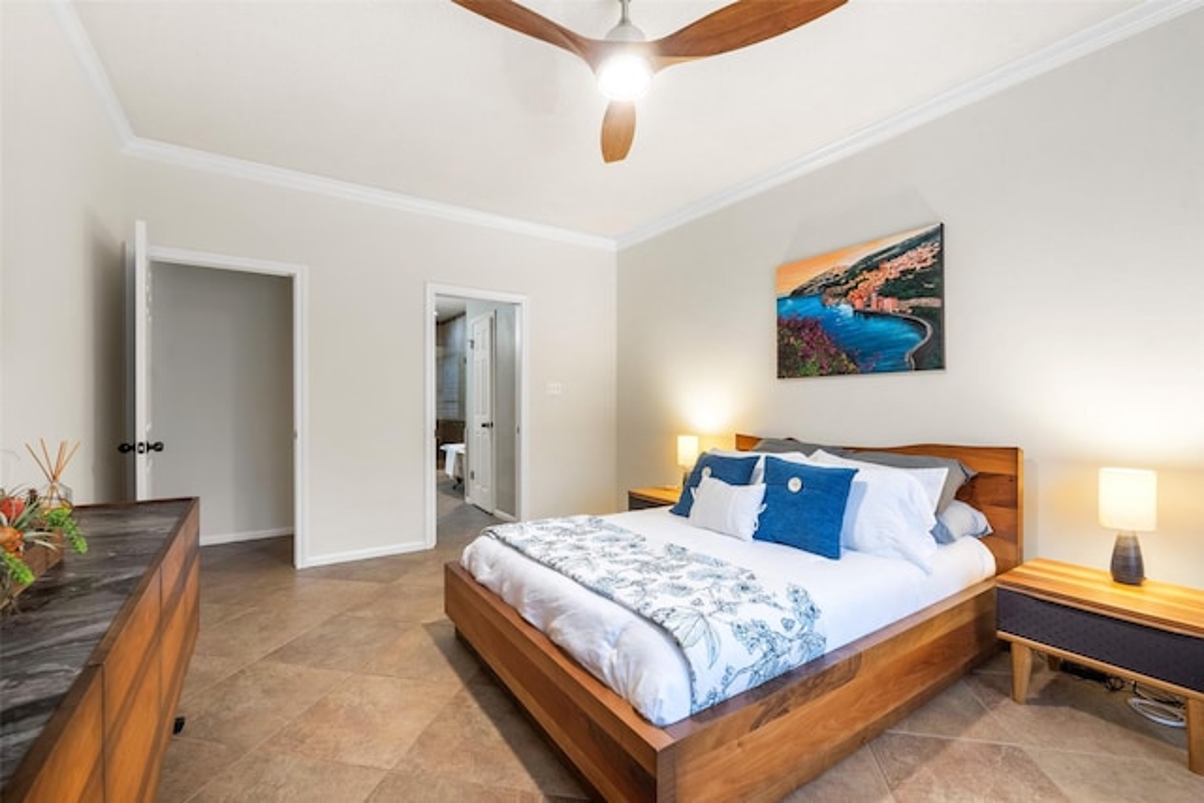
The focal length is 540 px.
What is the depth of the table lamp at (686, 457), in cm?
394.1
